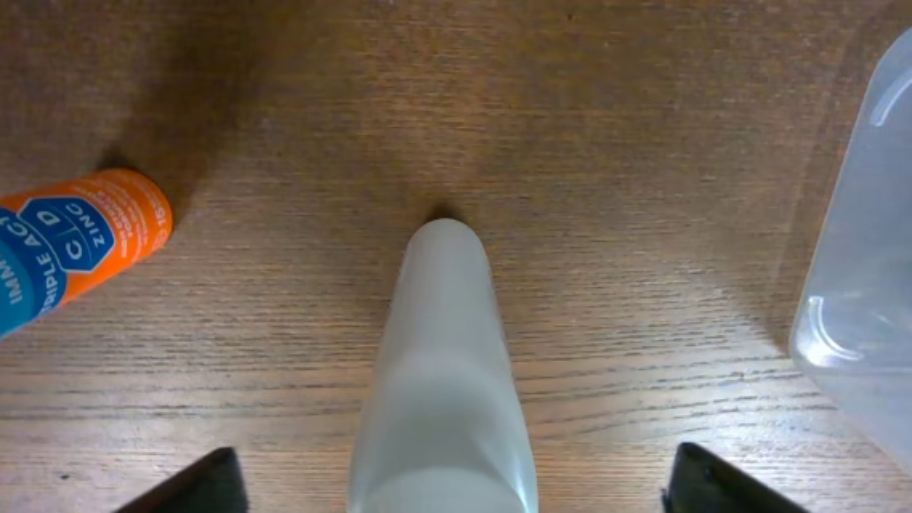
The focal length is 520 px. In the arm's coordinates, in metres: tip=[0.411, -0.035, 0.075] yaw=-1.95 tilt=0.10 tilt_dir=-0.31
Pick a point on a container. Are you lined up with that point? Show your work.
Container: pixel (40, 242)
Going straight down, the gripper lands at: (460, 302)
Offset right in the image ≈ -0.092 m
Offset up in the image ≈ 0.034 m
Image right, in the arm's axes = (cos(yaw), sin(yaw)) = (cos(-1.95), sin(-1.95)) = (-0.370, -0.929)
Image up, in the arm's axes = (-sin(yaw), cos(yaw)) = (0.929, -0.370)
Move = offset right × image right + offset up × image up = -0.092 × (-0.370, -0.929) + 0.034 × (0.929, -0.370) = (0.066, 0.073) m
Goal = tip + move = (0.411, -0.035) + (0.066, 0.073) = (0.477, 0.038) m
Distance to move = √(0.066² + 0.073²) = 0.098 m
Lined up (within 0.02 m)? 0.098 ≥ 0.02, so no
